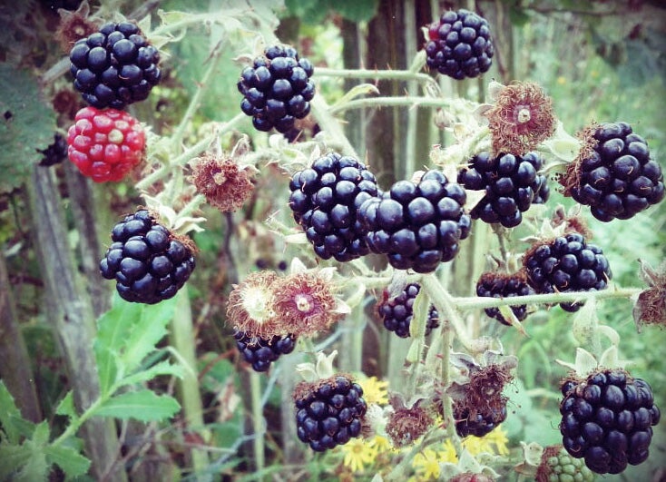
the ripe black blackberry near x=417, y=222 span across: 1.8 cm
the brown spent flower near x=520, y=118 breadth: 1.6 cm
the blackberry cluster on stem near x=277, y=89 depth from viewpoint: 16.1 cm
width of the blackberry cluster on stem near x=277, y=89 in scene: 1.6 cm
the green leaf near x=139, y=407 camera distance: 21.7 cm
